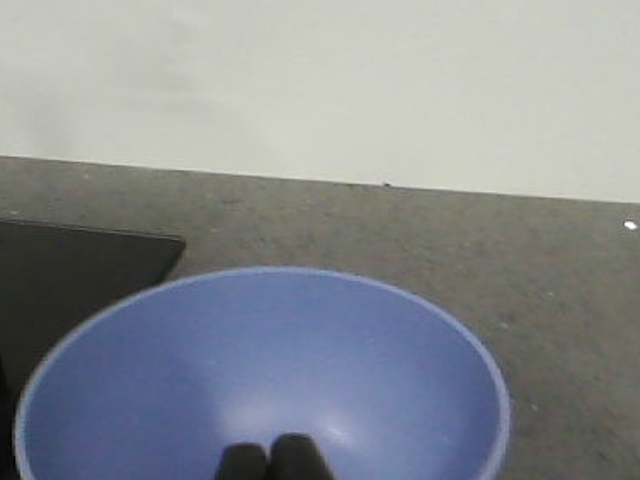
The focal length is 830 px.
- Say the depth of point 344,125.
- Approx. 54.5 centimeters
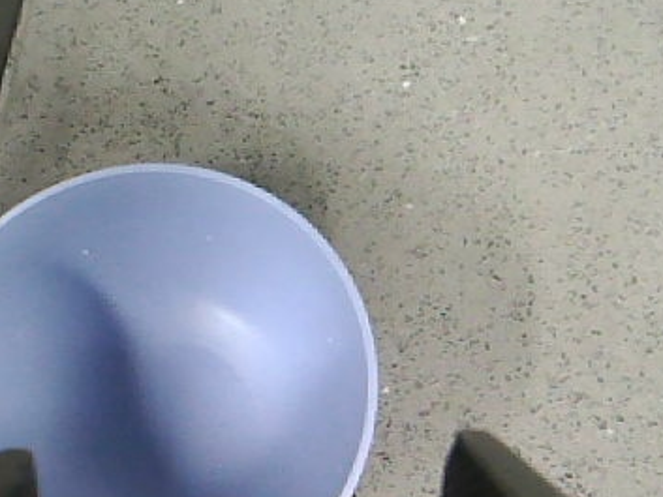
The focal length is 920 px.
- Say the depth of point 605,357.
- Approx. 35.6 centimeters
